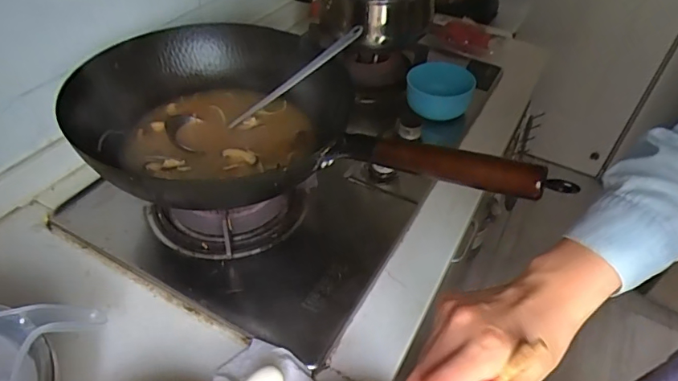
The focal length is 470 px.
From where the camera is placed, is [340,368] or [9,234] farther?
[9,234]

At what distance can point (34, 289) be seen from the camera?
537 millimetres

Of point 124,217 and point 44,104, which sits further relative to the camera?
point 44,104

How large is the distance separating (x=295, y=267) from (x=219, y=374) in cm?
15.1

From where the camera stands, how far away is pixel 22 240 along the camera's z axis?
1.930 feet

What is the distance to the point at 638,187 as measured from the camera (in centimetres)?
34.1

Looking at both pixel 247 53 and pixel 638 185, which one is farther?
pixel 247 53

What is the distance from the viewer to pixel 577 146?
171.3 cm

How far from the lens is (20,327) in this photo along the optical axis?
0.399 meters

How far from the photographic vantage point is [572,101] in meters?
1.543

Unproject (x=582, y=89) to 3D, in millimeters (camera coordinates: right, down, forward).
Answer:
(780, -324, 1500)

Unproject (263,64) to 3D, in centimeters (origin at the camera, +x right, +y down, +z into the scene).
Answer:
(-10.4, -17.3, 64.2)

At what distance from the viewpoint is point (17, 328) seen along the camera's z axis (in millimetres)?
400

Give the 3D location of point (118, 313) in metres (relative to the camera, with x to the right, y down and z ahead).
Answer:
(-0.243, 0.136, 0.514)

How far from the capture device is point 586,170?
1.854 metres

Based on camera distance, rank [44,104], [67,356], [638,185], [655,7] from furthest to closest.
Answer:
1. [655,7]
2. [44,104]
3. [67,356]
4. [638,185]

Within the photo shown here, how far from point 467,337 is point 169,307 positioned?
36.6 centimetres

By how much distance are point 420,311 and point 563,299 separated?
0.774 feet

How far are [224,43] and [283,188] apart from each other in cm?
30.1

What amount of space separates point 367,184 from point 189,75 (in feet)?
0.983

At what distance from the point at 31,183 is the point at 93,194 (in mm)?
98

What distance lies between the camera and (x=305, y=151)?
58.0cm

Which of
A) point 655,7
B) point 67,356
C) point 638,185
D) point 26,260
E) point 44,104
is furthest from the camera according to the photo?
point 655,7
